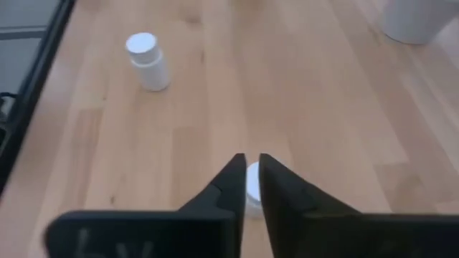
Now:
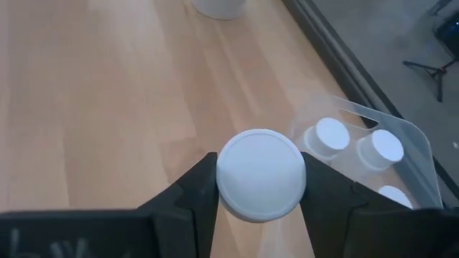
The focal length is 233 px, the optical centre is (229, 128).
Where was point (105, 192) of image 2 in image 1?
hidden
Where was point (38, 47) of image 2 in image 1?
[256, 66]
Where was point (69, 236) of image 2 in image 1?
on the gripper
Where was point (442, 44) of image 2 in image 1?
out of view
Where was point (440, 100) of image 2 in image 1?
out of view
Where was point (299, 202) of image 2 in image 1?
on the gripper
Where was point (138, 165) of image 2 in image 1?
[357, 183]
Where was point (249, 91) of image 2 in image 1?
[458, 121]
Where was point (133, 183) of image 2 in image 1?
[356, 199]
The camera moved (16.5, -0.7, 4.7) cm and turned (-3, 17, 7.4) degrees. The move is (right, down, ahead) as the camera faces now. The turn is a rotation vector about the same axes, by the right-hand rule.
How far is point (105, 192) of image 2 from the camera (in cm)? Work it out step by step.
Same point in image 1: hidden, so can't triangulate
Depth by eye ~ 22.8 cm
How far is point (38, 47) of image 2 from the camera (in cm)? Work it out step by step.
Same point in image 1: (256, 66)
Lens distortion: small
Corrected for the turn = (256, 66) rotated by (3, -17, -7.4) degrees = (177, 53)
Parallax in x = 177 - 38 = 139 px
Pixels from centre = 177 - 229 = -52 px
Depth = (focal length * move right - pixels from centre * move ahead) / parallax = (233 * 16.5 - (-52) * 4.7) / 139 = (3844.5 - (-244.4)) / 139 = 4088.9 / 139 = 29.4 cm
